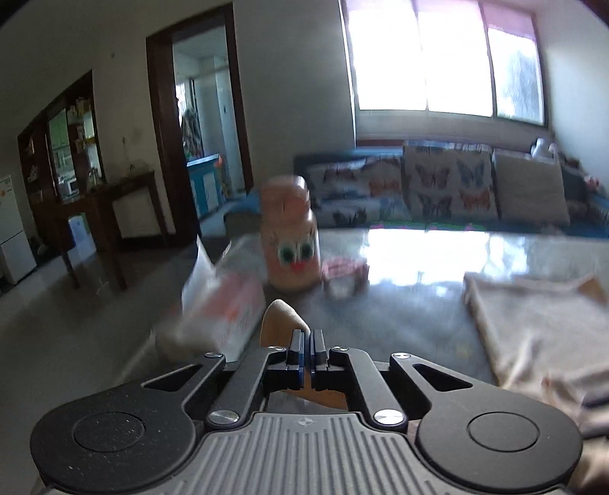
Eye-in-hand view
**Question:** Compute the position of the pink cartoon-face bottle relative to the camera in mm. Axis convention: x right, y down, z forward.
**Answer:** (-25, -49, 373)

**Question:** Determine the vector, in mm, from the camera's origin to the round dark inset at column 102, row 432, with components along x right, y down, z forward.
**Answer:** (-48, 39, 45)

